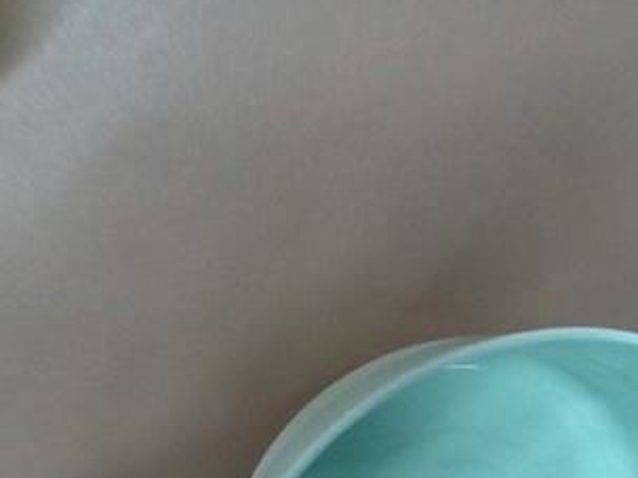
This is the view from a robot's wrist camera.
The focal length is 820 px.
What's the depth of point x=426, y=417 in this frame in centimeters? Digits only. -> 18.8
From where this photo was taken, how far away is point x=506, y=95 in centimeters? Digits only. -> 20.2
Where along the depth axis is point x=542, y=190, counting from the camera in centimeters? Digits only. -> 20.7
